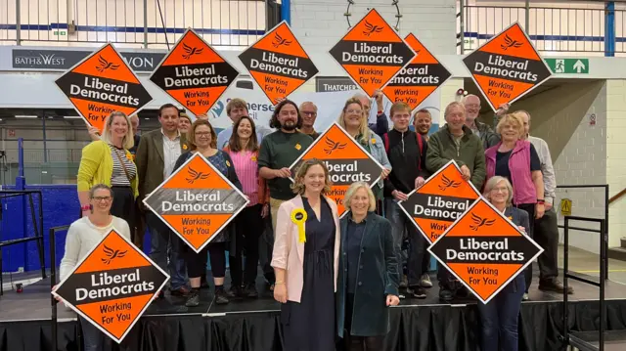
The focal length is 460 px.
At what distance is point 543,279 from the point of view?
407cm

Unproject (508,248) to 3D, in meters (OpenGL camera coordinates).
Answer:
(1.37, -0.51, -3.21)

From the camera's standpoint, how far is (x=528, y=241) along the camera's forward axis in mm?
3182

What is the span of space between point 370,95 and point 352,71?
29 cm

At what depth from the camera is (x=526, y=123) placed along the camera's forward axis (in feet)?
12.5

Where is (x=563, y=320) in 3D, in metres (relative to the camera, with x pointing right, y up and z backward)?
(2.01, -1.16, -3.67)

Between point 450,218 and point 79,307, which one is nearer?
point 79,307

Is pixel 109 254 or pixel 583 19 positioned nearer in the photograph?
pixel 109 254

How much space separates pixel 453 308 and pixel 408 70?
2.46 m

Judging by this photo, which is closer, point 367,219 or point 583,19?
point 367,219

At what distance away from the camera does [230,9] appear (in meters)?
8.56

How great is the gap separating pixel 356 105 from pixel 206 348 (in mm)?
2193

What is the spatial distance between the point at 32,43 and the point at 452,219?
27.3ft

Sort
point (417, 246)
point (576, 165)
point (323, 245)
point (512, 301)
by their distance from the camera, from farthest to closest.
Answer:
point (576, 165)
point (417, 246)
point (512, 301)
point (323, 245)

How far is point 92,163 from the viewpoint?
338 cm

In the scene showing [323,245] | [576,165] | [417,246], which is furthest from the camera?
[576,165]

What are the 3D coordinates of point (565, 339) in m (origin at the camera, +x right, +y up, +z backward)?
(2.01, -1.31, -3.64)

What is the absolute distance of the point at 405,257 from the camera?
162 inches

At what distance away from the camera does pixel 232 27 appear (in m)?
8.59

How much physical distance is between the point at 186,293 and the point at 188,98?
179cm

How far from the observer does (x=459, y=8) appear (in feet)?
27.3

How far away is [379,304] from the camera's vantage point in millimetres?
2688

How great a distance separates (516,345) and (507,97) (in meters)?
2.39
